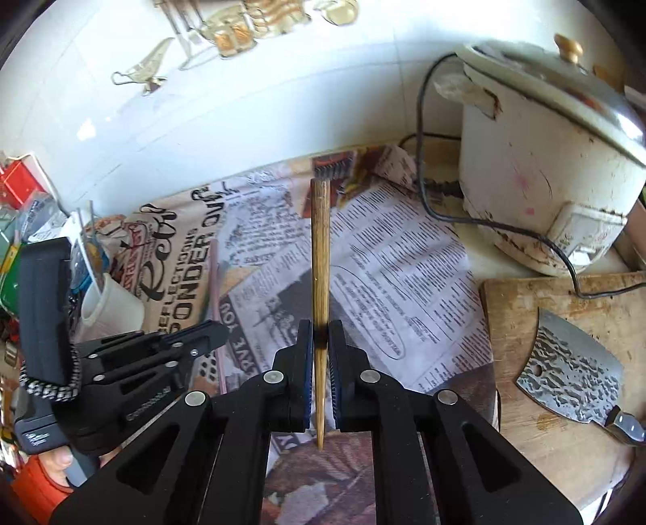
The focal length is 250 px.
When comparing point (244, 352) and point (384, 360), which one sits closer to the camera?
point (384, 360)

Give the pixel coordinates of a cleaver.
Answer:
[573, 364]

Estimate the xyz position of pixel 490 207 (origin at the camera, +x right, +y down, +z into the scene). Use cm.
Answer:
(17.9, -6.1, 20.4)

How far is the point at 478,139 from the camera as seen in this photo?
0.181 metres

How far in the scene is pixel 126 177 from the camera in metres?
0.373

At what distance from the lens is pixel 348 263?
0.944ft

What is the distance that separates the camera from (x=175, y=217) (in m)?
0.451

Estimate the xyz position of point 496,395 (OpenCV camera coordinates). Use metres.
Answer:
(0.158, 0.113, 0.153)

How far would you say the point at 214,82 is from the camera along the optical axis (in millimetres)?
252

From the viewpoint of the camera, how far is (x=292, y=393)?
0.073 meters

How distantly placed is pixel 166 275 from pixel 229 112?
11.14 inches

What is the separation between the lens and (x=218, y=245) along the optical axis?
1.214 feet

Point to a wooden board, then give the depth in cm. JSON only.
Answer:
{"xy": [513, 314], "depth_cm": 18.4}

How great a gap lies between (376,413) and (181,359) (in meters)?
0.124

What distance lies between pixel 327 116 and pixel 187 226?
31.7 centimetres

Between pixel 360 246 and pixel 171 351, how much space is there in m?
0.234

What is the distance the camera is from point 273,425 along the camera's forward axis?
64mm

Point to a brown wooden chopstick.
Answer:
[319,250]

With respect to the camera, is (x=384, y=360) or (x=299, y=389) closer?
(x=299, y=389)

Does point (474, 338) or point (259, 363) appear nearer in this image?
point (474, 338)

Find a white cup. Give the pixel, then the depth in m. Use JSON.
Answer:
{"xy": [109, 303], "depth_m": 0.268}

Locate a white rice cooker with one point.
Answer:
(545, 169)
